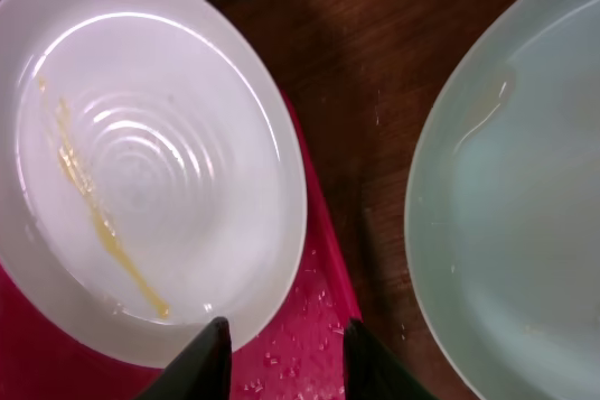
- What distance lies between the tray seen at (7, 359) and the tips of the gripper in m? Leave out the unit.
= 0.268
